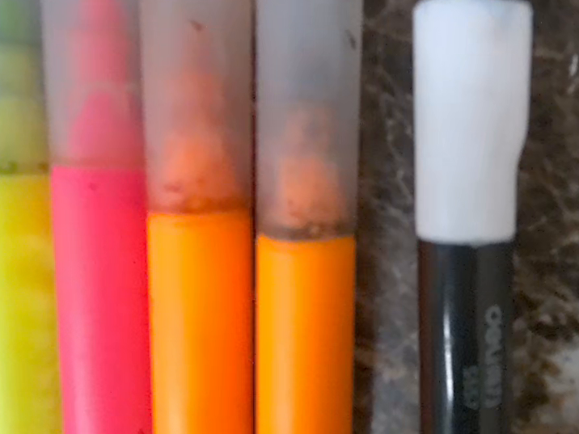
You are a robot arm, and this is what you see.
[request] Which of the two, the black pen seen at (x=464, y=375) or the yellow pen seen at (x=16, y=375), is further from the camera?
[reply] yellow pen
